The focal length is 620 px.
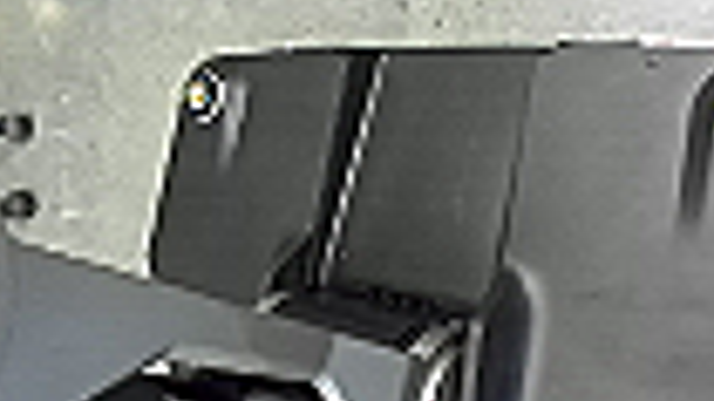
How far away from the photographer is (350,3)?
0.918 m

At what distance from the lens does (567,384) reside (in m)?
0.426

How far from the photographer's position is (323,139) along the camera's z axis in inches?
23.71

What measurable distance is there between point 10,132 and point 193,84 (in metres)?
0.911

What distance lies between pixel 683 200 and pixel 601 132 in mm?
78

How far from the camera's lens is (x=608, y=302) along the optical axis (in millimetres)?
423

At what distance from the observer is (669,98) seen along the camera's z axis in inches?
16.60

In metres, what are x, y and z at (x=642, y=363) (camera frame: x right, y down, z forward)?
(0.197, 0.113, 0.405)

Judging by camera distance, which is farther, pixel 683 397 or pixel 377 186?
pixel 377 186

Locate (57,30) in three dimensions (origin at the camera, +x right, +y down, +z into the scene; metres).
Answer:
(-0.615, -0.354, 1.352)

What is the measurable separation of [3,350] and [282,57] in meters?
0.486

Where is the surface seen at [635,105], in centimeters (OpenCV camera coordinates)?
(20.6, -7.1, 43.5)

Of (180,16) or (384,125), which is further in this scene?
(180,16)

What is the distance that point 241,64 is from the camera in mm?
684

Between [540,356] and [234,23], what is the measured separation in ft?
2.672

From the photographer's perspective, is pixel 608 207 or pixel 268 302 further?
pixel 268 302

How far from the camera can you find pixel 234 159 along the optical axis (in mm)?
664

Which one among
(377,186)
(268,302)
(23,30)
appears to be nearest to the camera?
(268,302)

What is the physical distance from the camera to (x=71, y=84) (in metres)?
1.318

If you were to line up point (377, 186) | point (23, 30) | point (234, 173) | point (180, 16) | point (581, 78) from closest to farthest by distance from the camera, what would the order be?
point (581, 78)
point (377, 186)
point (234, 173)
point (180, 16)
point (23, 30)

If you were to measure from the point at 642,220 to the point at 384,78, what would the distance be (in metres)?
0.308

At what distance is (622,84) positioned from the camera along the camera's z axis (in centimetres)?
44.3

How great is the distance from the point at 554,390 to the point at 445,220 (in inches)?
6.96
